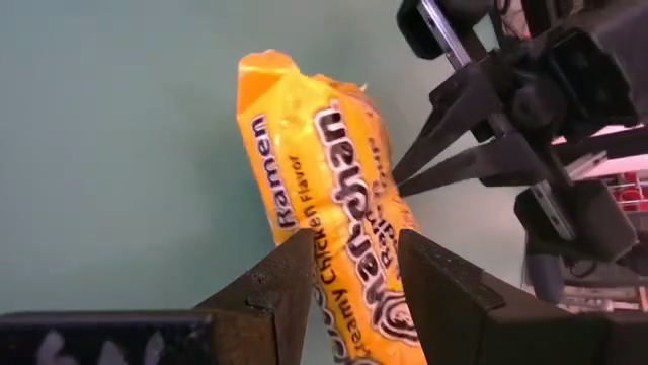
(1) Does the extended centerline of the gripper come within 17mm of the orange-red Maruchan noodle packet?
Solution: no
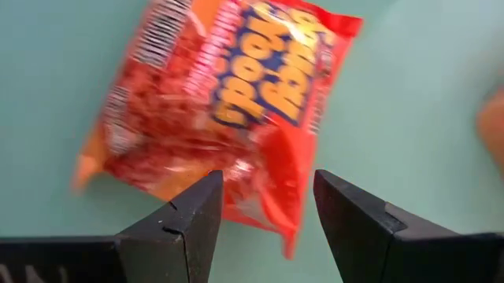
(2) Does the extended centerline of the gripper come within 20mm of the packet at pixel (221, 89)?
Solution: no
